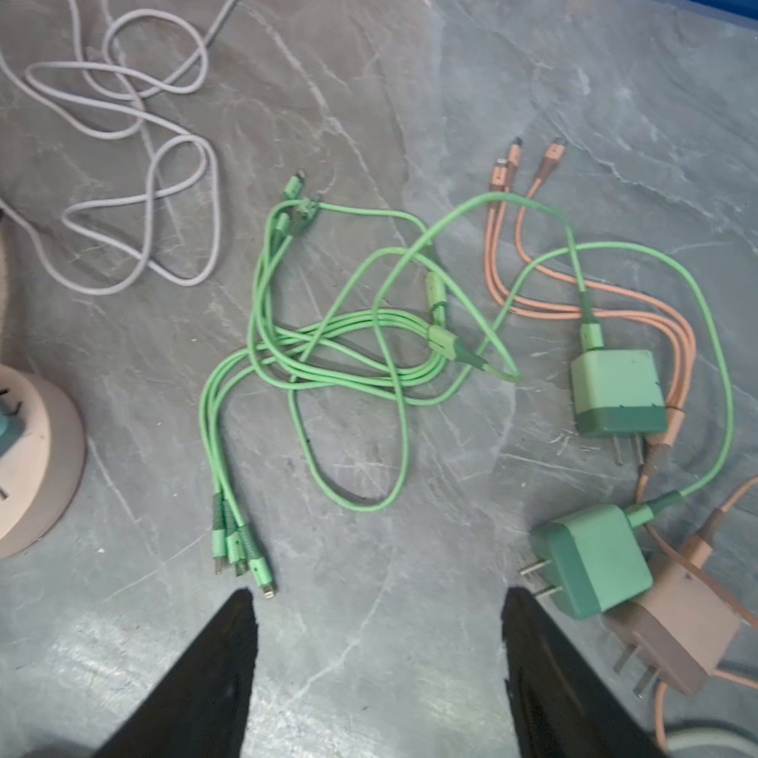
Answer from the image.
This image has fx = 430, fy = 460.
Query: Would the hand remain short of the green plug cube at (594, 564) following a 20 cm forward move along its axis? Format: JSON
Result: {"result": false}
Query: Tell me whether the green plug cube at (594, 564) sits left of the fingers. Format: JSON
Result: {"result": false}
